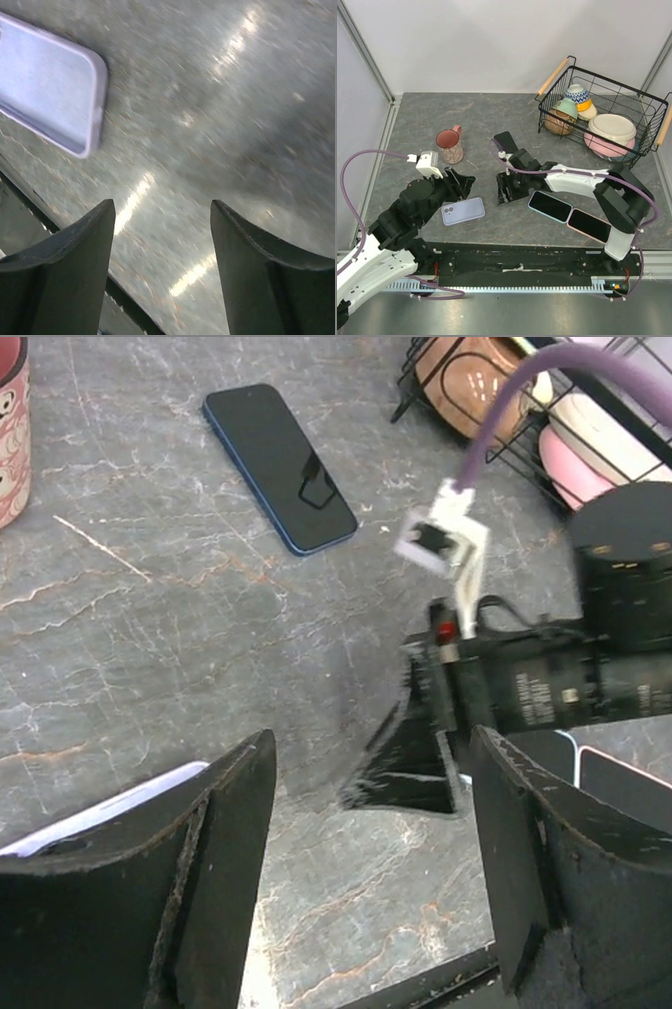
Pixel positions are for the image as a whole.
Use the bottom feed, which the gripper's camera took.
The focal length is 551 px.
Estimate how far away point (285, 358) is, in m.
0.49
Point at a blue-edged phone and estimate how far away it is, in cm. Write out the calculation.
Location: (282, 468)
Edges: (232, 389), (328, 544)
Size in the image = sqrt((328 - 232)^2 + (544 - 389)^2) = 182 px
Physical size ≈ 14.8 cm
Depth = focal length * physical size / size in the image = 551 * 14.8 / 182 = 44.8 cm
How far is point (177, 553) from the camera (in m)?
0.38
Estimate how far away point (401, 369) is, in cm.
56.8
